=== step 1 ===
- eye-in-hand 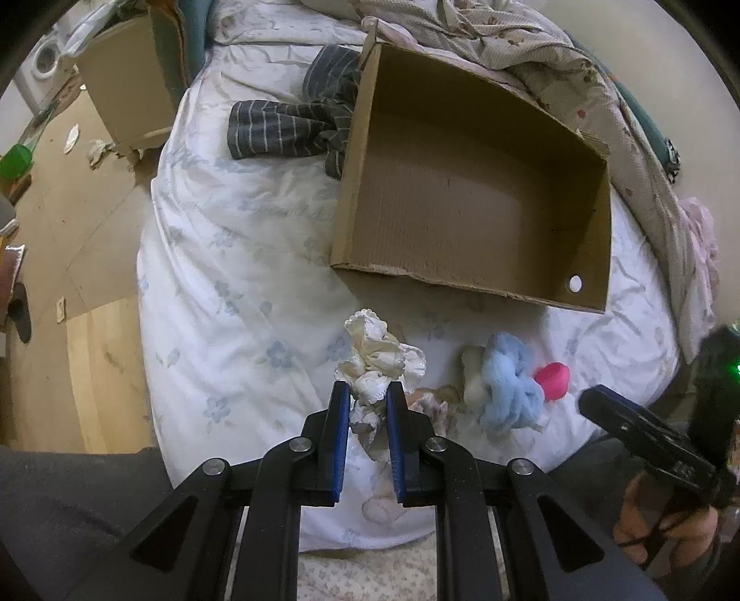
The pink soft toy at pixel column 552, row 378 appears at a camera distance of 0.259 metres.
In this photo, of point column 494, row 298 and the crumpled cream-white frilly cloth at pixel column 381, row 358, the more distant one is point column 494, row 298.
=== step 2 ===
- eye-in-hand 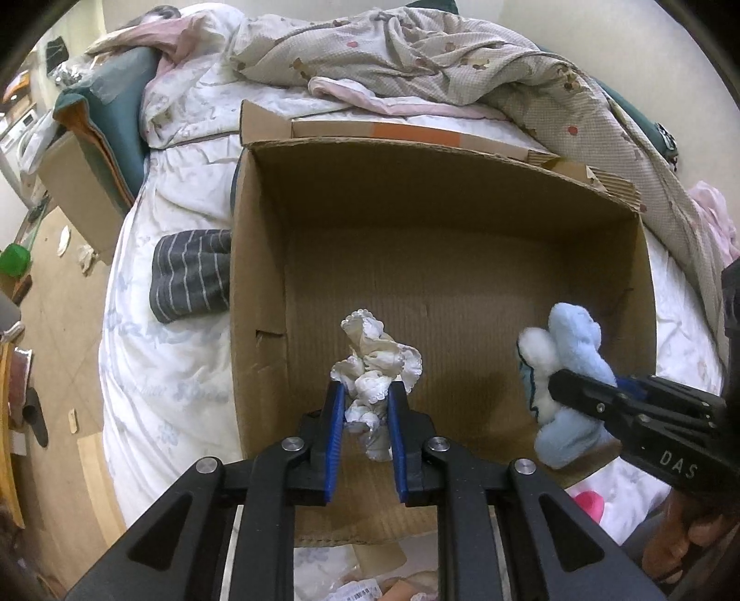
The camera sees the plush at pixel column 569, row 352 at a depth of 0.129 metres.
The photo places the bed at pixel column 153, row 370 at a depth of 0.196 metres.
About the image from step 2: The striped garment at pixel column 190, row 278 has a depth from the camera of 0.216 metres.
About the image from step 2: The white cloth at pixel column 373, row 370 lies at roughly 0.122 metres from the camera.
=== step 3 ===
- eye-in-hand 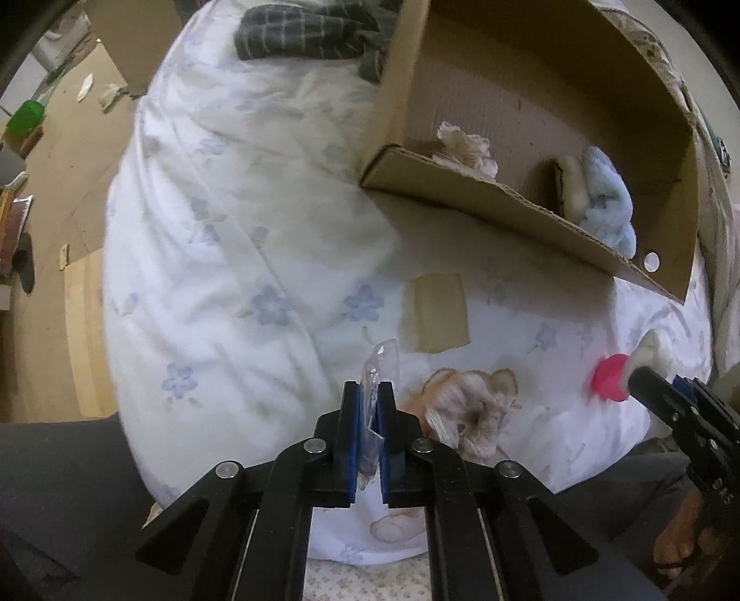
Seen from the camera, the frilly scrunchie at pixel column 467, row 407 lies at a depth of 0.163 metres.
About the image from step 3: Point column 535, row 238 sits 0.179 metres from the camera.
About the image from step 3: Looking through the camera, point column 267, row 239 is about 0.151 metres away.
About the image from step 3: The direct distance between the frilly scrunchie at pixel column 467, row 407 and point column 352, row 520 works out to 0.105 metres.
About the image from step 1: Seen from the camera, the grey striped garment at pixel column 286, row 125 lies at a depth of 0.252 metres.
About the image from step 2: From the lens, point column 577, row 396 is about 0.118 metres away.
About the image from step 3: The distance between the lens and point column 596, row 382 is 0.192 metres.
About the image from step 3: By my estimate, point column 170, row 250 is 0.139 metres from the camera.
